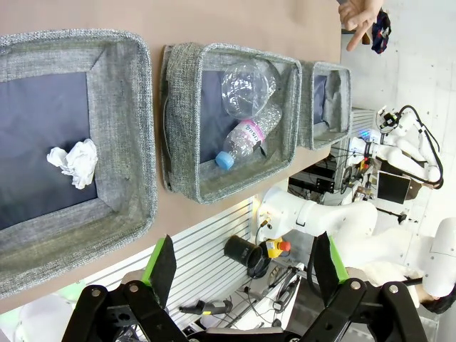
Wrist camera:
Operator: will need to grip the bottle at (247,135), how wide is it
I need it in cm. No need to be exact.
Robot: 5 cm
